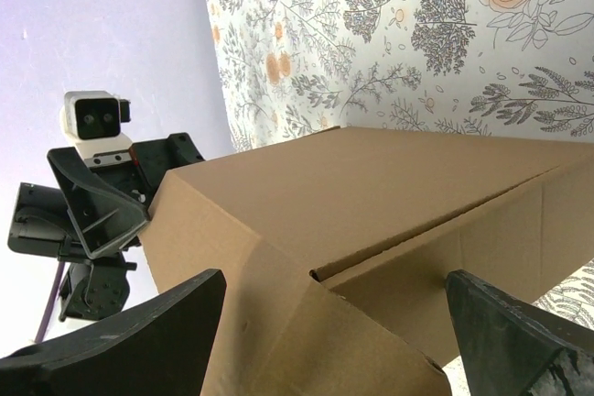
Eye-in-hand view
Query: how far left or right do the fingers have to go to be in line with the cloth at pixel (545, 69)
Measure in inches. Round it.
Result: right by 5 inches
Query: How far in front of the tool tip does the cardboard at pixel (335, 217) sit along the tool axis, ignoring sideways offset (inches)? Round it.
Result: 1 inch
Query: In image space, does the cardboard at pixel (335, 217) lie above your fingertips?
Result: yes
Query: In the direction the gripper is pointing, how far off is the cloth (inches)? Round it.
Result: 5 inches
